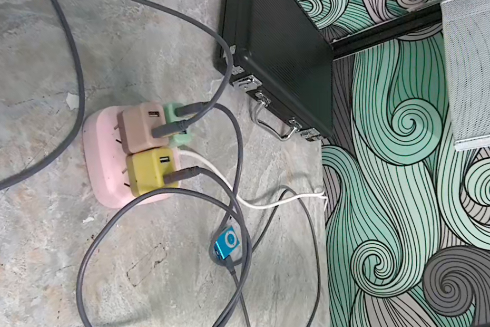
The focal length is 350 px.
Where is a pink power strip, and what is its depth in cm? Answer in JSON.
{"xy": [105, 154], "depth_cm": 34.5}
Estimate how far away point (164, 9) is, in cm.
40.2
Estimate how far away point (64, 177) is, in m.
0.34
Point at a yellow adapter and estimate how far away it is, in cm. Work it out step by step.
Pixel: (150, 163)
Endpoints: (128, 177), (175, 163)
Apparent size = √((175 − 128)² + (177 − 163)²) = 49 px
Real size ≈ 5.0 cm
Distance = focal length × real size ÷ apparent size = 350 × 5.0 ÷ 49 = 35.7 cm
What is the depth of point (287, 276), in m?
0.63
